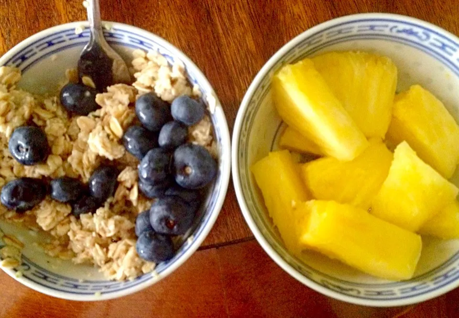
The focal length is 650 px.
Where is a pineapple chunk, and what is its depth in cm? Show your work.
Position in the image: (361, 239)
Opposite edges: (298, 208), (416, 262)
Apparent span = sqrt((416 - 298)^2 + (262 - 208)^2) = 130 px
Real span ≈ 4.8 cm
Depth = focal length * real span / apparent span = 650 * 4.8 / 130 = 24.0 cm
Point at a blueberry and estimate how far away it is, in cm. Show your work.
Position in the image: (193, 166)
Opposite edges: (181, 145), (205, 185)
Apparent span = sqrt((205 - 181)^2 + (185 - 145)^2) = 47 px
Real span ≈ 1.8 cm
Depth = focal length * real span / apparent span = 650 * 1.8 / 47 = 24.9 cm
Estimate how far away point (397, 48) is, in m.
0.26
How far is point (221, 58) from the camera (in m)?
0.27
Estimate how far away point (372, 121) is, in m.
0.26
